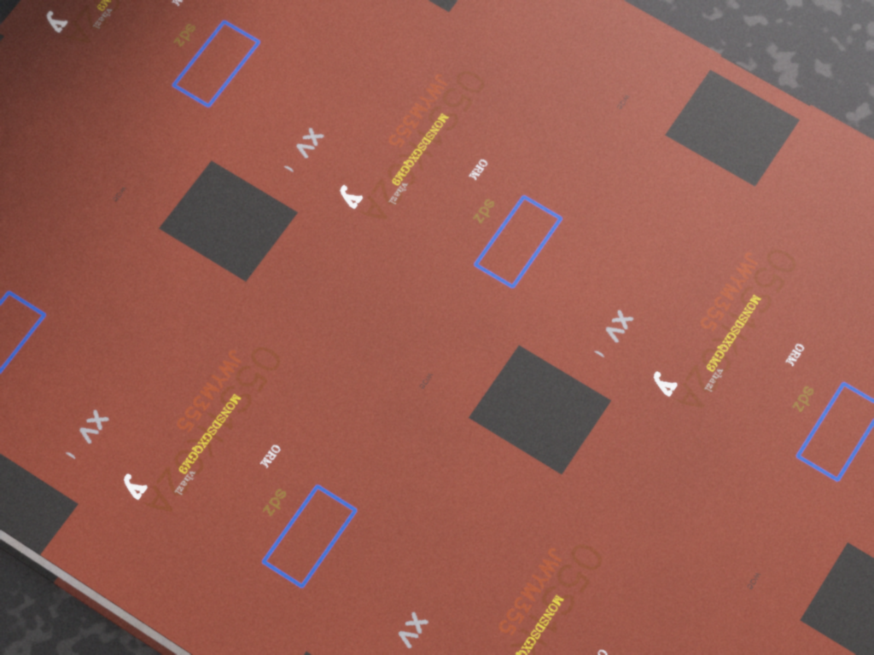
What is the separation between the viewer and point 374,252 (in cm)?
48.5

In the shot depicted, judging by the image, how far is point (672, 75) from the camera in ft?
1.645

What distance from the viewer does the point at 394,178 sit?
0.491 metres

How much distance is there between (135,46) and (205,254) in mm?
52

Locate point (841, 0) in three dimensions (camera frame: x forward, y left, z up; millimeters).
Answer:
(531, -91, 74)

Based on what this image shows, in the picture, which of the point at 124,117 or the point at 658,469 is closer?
the point at 658,469

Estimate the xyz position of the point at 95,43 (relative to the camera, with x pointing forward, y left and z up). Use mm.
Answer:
(503, 73, 61)

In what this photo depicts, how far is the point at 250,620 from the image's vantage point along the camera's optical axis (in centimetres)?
45.4

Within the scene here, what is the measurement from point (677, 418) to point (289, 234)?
88 mm

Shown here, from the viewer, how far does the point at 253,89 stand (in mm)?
499

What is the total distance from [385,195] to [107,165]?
58 mm

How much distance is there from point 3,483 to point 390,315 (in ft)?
0.276

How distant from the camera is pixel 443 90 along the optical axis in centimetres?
49.9

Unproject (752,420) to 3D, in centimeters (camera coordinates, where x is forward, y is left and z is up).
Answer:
(47.1, -6.3, -1.8)

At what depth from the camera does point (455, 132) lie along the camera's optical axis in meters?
0.496

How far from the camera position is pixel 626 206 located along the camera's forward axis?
48.9 cm

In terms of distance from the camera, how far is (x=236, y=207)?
488mm

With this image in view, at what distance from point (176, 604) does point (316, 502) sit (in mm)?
34

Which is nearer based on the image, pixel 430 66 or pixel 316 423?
pixel 316 423

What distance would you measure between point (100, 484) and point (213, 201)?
0.065 metres
